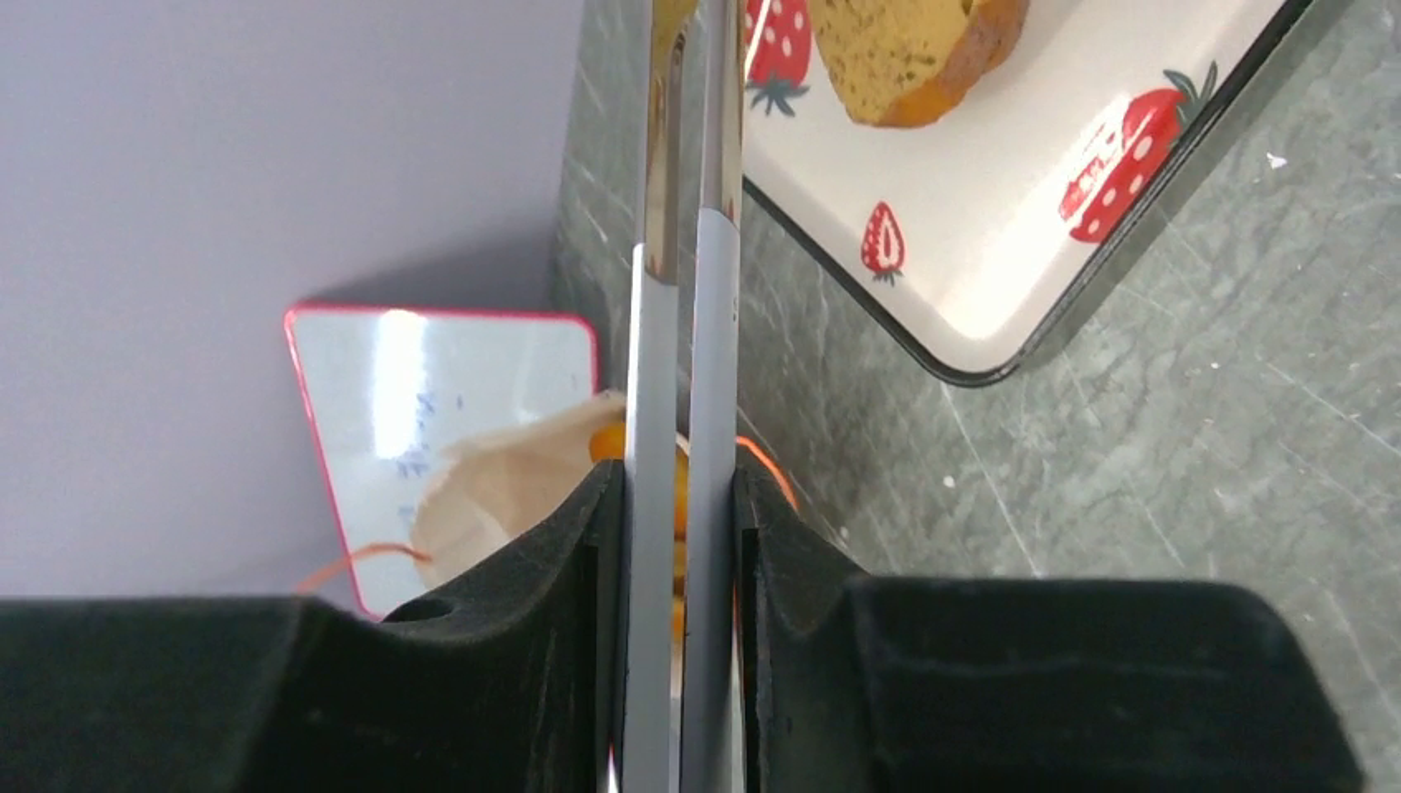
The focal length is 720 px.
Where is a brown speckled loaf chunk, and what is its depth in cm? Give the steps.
Location: (907, 50)
Edges: (825, 63), (1000, 63)
Apparent size = 1000 - 825 = 175 px
Actual size ≈ 7.9 cm
Depth = focal length * actual size / apparent size = 720 * 7.9 / 175 = 32.5 cm
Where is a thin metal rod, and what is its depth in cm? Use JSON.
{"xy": [707, 742], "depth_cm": 11.1}
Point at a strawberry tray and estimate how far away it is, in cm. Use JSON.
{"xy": [965, 215], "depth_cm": 35.9}
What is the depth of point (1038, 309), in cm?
33.8
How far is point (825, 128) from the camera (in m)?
0.417
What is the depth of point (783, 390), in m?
0.522
